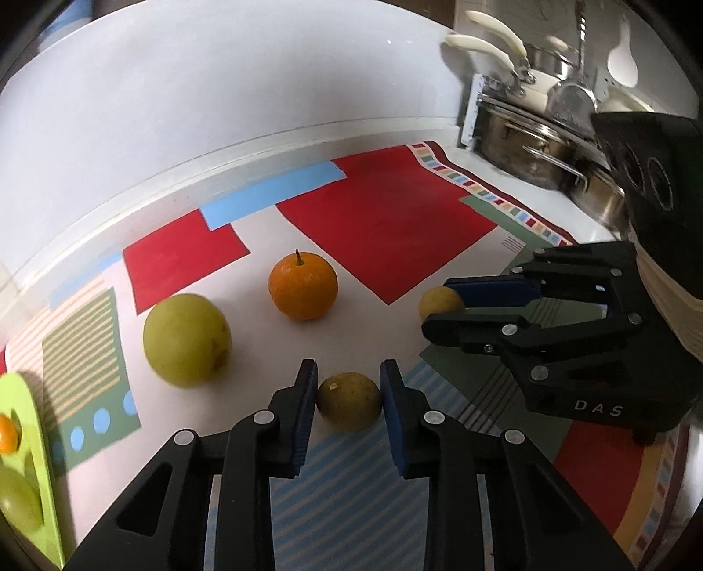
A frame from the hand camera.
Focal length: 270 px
Q: I'm wondering whether the orange at (x=303, y=288) is less wide than 0.69 inches. Return a boolean.
A: False
Q: closest to cam between the orange at (x=303, y=288) and the big yellow-green fruit at (x=186, y=332)?
A: big yellow-green fruit
